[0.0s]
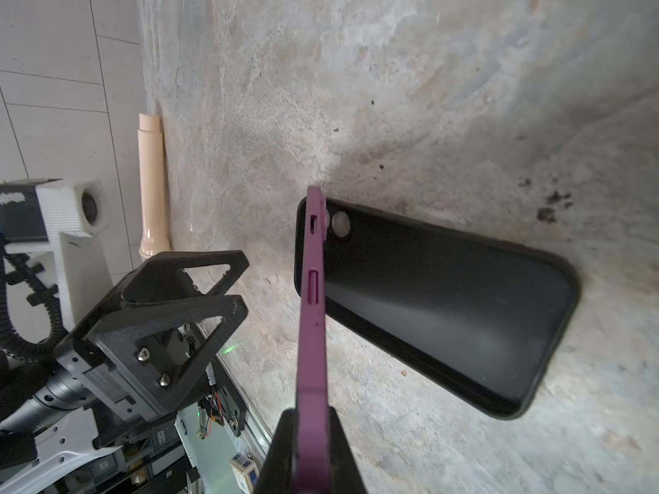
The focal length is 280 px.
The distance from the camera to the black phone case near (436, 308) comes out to 153 millimetres.
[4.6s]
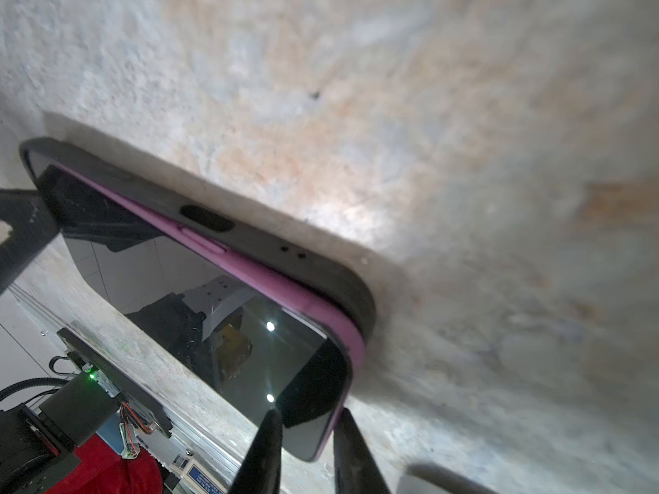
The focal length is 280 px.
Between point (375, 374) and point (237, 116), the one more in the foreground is point (237, 116).
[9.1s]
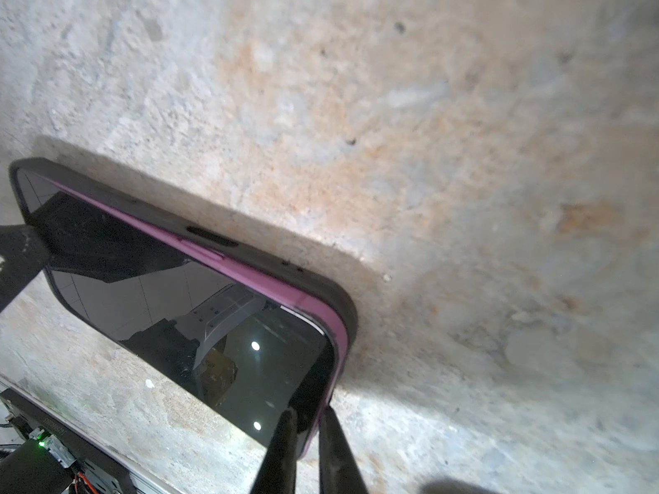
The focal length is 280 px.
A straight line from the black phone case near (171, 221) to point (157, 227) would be 5 millimetres long.
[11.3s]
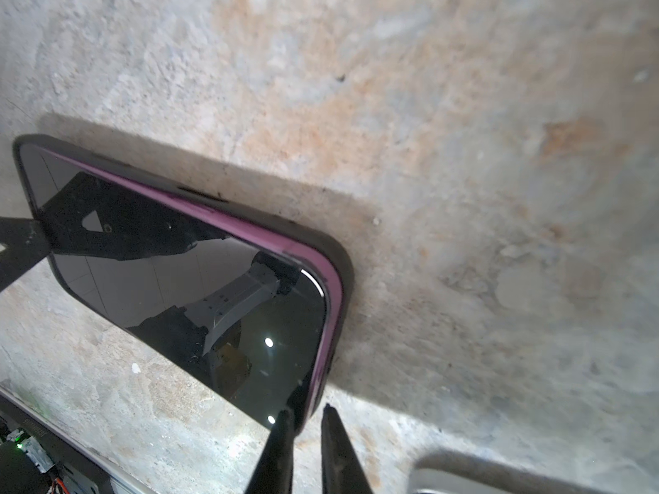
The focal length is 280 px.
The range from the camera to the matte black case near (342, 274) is 82 millimetres.
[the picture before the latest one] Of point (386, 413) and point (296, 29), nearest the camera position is point (296, 29).
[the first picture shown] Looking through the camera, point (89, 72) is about 417 millimetres away.
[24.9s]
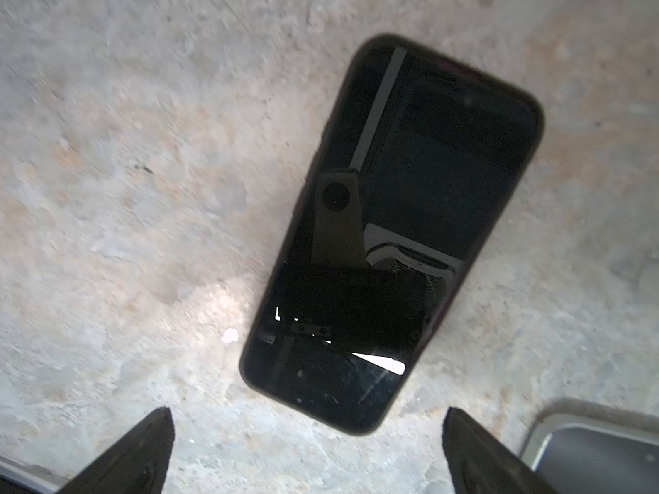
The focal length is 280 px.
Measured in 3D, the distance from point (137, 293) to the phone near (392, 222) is 128 millimetres.
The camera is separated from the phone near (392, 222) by 120 millimetres.
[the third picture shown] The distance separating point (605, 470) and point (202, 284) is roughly 129 millimetres.
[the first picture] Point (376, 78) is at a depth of 155 millimetres.
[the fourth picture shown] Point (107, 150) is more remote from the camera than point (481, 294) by 28 millimetres.
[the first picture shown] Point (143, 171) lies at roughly 398 millimetres from the camera.
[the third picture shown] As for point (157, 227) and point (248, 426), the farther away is point (248, 426).
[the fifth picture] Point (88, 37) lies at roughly 115 millimetres from the camera.
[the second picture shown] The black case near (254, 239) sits 76 millimetres from the camera.
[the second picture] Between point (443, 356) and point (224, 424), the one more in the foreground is point (443, 356).
